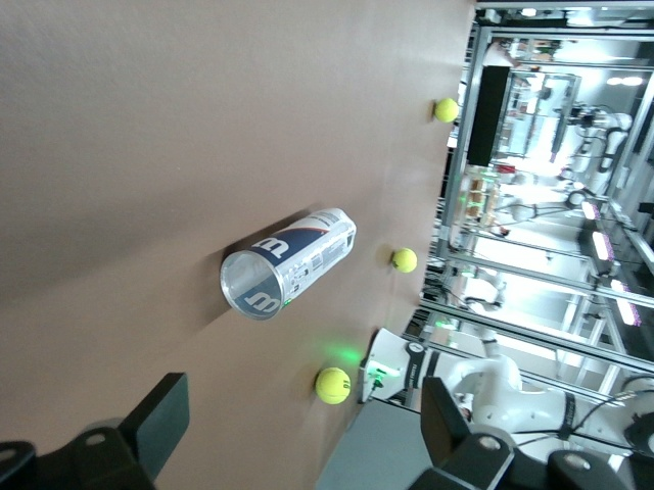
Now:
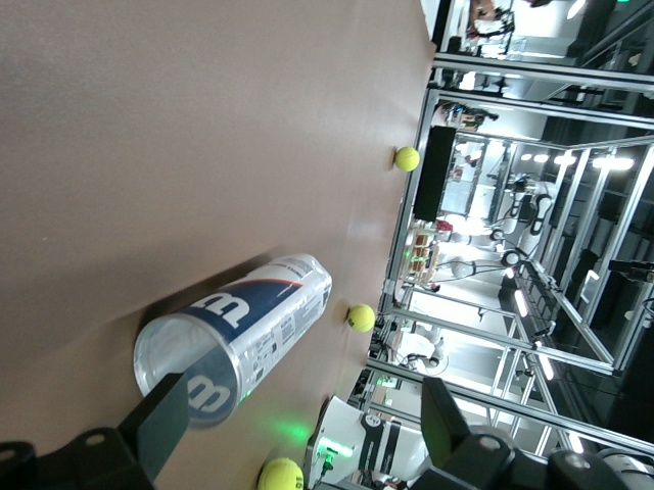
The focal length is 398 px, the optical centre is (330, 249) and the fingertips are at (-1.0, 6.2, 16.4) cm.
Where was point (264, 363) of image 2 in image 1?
[300, 281]
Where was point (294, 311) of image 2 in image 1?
[322, 249]
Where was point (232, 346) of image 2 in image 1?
[277, 269]
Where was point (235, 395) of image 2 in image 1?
[281, 302]
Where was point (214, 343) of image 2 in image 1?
[269, 271]
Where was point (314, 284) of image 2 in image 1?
[339, 230]
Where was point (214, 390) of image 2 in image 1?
[270, 301]
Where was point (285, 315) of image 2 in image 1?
[314, 252]
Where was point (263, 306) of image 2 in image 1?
[298, 245]
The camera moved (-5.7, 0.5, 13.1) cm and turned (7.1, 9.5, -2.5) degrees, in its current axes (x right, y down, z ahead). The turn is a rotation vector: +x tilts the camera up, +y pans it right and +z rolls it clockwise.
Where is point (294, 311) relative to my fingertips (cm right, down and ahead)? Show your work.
Match in image 1: (322, 249)
Lens distortion: small
Without the rotation = (322, 249) rotated by (-7.1, -9.5, 2.5) degrees = (254, 297)
Shift in x = 254 − 294 = -40 px
Pixels from centre = 254 − 330 = -76 px
Depth = (focal length × move right − pixels from centre × move ahead) / shift = (398 × (-5.7) − (-76) × 13.1) / (-40) = (-2268.6 − (-995.6)) / (-40) = -1273 / (-40) = 31.8 cm
Right of the camera = (x − centre x) × depth / focal length = (294 − 330) × 31.8 / 398 = -2.9 cm
Down from the camera = (y − centre y) × depth / focal length = (311 − 249) × 31.8 / 398 = 5.0 cm
Offset = (right, down, depth) − fingertips = (-2.9, 5.0, 31.8) − (-1.0, 6.2, 16.4) = (-1.9, -1.2, 15.4) cm
If I closed now, would that point be between the fingertips? no
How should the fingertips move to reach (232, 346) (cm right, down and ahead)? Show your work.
Match in image 1: (277, 269)
Lens distortion: small
Without the rotation = (277, 269) rotated by (-7.1, -9.5, 2.5) degrees = (204, 317)
Shift in y = 317 − 346 = -29 px
Pixels from centre = 317 − 249 = 68 px
Depth = (focal length × move down − pixels from centre × move ahead) / shift = (398 × 0.5 − 68 × 13.1) / (-29) = (199 − 890.8) / (-29) = -691.8 / (-29) = 23.9 cm
Right of the camera = (x − centre x) × depth / focal length = (232 − 330) × 23.9 / 398 = -5.9 cm
Down from the camera = (y − centre y) × depth / focal length = (346 − 249) × 23.9 / 398 = 5.8 cm
Offset = (right, down, depth) − fingertips = (-5.9, 5.8, 23.9) − (-1.0, 6.2, 16.4) = (-4.9, -0.4, 7.5) cm
If I closed now, would that point be between the fingertips? no
